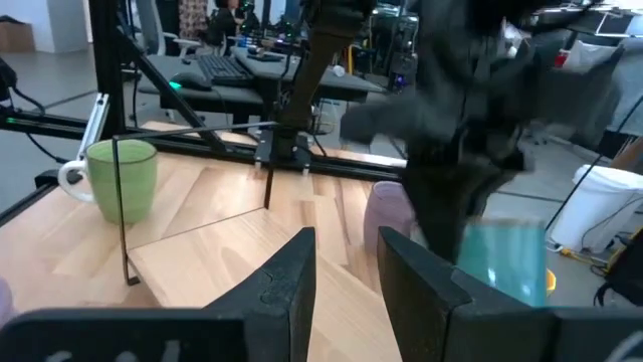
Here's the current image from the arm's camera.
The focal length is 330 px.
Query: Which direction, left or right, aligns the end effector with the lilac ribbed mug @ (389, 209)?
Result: right
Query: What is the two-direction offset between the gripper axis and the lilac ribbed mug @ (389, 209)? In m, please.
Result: 0.091 right / 0.150 down
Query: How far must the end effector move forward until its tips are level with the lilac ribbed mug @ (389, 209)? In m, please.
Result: 0.342
